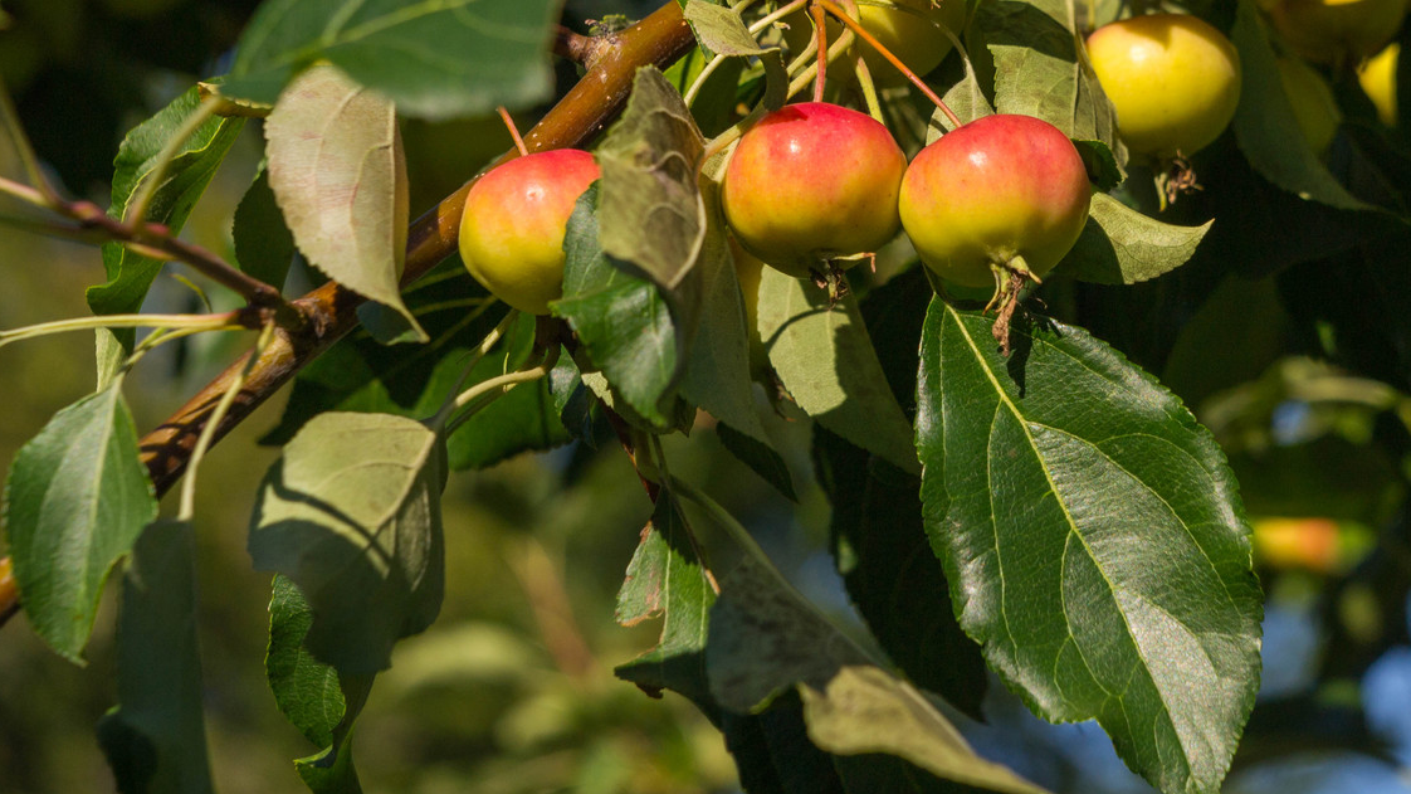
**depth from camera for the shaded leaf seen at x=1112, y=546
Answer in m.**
0.293 metres

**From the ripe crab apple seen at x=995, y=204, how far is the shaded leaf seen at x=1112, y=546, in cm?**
5.6 centimetres

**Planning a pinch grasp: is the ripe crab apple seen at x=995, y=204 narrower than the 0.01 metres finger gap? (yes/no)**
no

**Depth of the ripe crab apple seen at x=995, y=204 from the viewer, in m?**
0.277 metres

